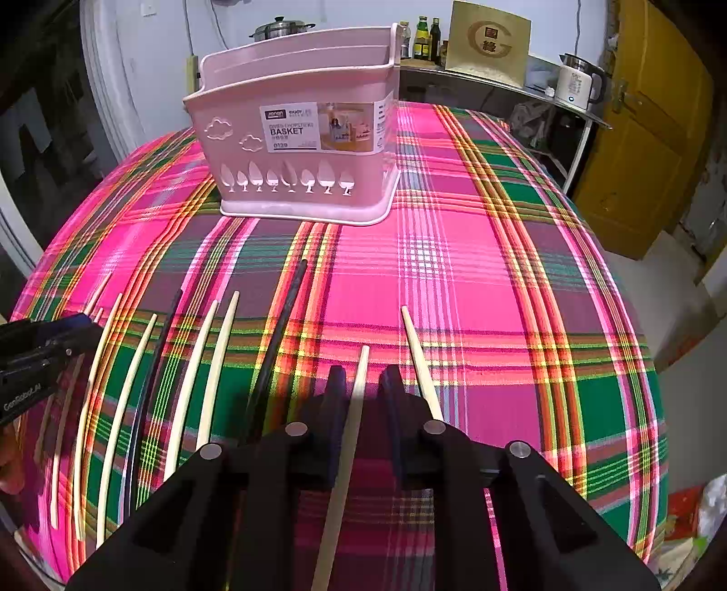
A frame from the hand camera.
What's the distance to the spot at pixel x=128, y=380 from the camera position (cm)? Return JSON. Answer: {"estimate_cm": 12.2}
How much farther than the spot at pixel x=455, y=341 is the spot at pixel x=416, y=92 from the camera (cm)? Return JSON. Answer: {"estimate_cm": 89.2}
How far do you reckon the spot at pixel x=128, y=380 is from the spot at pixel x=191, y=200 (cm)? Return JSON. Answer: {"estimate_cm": 19.0}
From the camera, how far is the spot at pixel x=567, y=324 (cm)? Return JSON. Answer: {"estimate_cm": 13.7}
